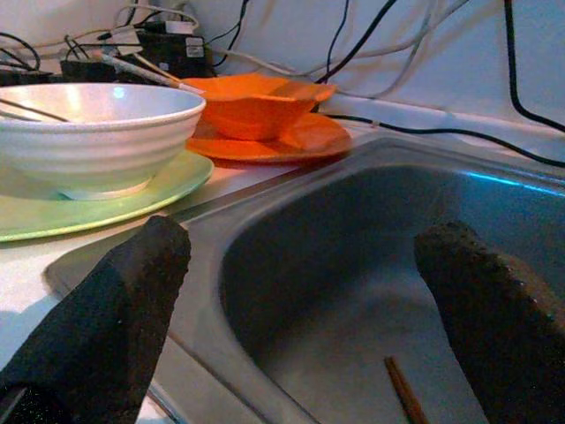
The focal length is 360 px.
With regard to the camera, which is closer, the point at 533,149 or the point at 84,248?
the point at 84,248

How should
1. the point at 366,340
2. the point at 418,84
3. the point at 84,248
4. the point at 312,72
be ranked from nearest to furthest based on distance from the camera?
1. the point at 84,248
2. the point at 366,340
3. the point at 418,84
4. the point at 312,72

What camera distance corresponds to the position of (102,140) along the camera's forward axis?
0.196m

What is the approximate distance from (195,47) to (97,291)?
694 millimetres

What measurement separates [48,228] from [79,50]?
2.197 feet

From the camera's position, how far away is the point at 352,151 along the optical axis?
15.98 inches

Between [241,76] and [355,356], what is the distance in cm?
38.8

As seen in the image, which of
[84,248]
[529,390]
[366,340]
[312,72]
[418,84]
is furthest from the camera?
[312,72]

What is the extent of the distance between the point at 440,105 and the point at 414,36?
0.093 meters

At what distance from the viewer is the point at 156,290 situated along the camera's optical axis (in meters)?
0.077

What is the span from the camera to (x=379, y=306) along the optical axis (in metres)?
0.412

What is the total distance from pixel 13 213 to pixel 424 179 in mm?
368

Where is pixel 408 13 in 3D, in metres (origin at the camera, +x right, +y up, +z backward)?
(0.155, 0.241, -0.436)

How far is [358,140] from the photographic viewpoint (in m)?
0.456

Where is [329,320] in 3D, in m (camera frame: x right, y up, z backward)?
(0.050, -0.119, -0.378)

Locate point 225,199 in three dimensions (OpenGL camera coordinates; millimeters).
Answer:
(-44, 7, -274)

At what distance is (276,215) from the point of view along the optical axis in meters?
0.276

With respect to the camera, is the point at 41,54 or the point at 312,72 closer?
the point at 312,72

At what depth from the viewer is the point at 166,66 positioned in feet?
2.123

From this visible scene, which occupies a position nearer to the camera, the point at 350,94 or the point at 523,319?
the point at 523,319

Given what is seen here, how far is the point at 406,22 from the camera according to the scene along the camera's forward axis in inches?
17.39

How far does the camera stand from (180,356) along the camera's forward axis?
0.139m

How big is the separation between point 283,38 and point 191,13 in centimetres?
27.0
